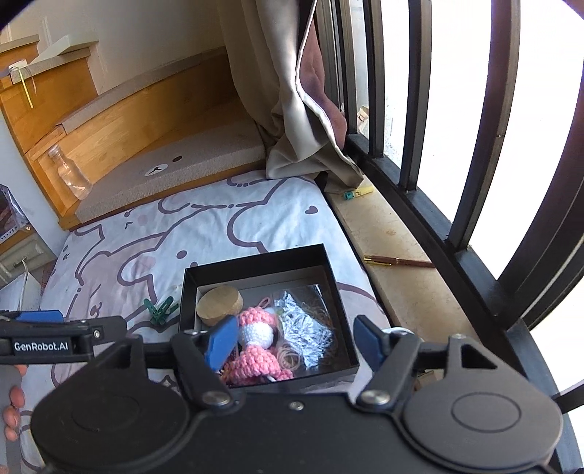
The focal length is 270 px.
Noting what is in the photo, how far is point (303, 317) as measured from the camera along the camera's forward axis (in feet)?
1.047

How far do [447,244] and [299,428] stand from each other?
1.220 ft

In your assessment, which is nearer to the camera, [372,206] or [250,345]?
[250,345]

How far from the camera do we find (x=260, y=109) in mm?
662

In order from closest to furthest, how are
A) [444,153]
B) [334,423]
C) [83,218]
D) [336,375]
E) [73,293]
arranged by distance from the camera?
1. [334,423]
2. [336,375]
3. [444,153]
4. [73,293]
5. [83,218]

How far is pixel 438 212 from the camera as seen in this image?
0.394 metres

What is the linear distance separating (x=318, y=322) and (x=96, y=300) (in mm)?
424

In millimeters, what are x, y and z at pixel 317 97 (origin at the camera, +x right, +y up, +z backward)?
(39, 314, -486)

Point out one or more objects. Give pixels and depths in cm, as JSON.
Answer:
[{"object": "brown pen", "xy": [402, 261], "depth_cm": 47.0}, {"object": "yellow marker", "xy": [360, 193], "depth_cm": 60.8}, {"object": "pink crocheted doll", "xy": [256, 330], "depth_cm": 30.5}, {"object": "round wooden disc", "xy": [219, 305], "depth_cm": 35.5}, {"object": "black box", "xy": [256, 261], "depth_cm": 36.8}, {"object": "stone sill", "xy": [394, 233], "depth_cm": 52.4}]

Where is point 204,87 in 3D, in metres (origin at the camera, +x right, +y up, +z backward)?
(-0.346, 0.617, -0.833)

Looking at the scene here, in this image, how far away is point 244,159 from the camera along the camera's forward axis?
1.977ft

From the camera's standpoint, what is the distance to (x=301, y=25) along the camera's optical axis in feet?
1.258

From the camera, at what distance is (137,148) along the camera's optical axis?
726 millimetres

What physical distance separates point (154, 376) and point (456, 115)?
54.3 cm

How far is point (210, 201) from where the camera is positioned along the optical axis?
573 millimetres

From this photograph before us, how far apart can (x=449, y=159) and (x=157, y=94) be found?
85.6 cm

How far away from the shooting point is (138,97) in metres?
0.639

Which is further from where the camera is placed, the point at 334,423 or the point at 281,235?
the point at 281,235
